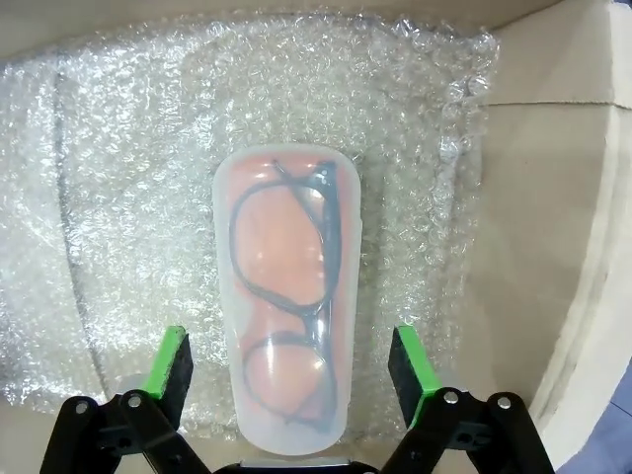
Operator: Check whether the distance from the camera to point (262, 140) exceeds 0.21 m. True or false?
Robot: False.
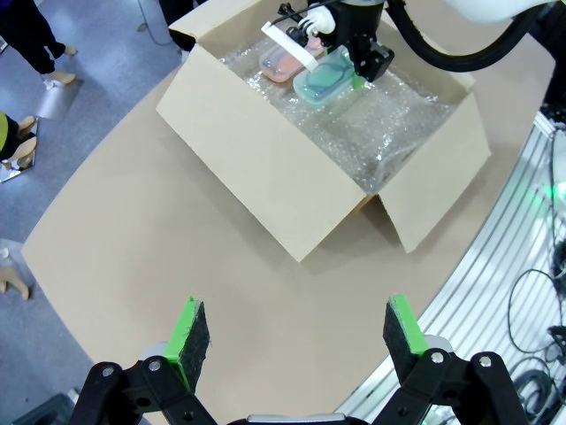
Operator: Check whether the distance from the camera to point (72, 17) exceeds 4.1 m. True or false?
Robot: False.
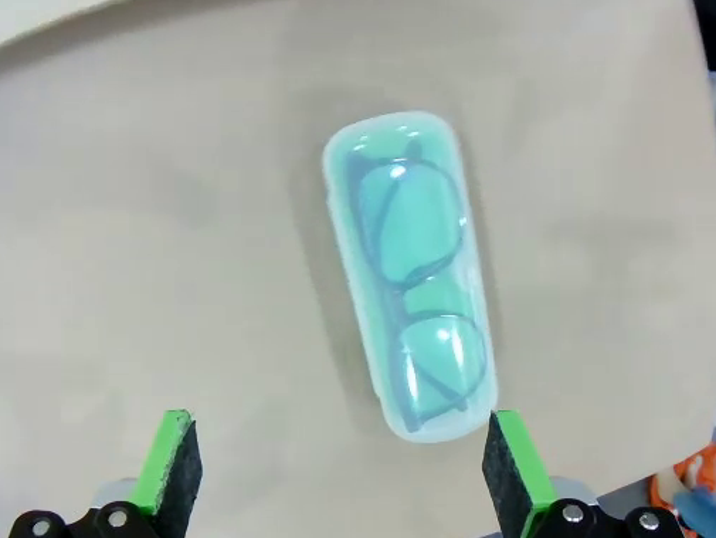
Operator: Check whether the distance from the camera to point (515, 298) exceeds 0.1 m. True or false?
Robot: True.
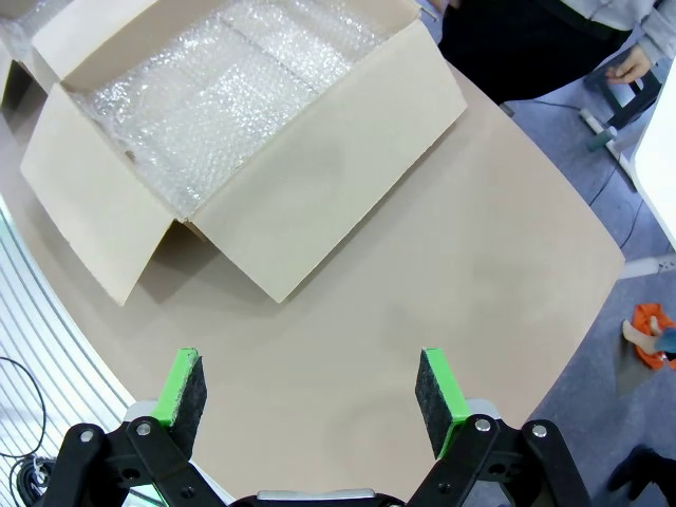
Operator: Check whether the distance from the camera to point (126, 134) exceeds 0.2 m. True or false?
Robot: True.
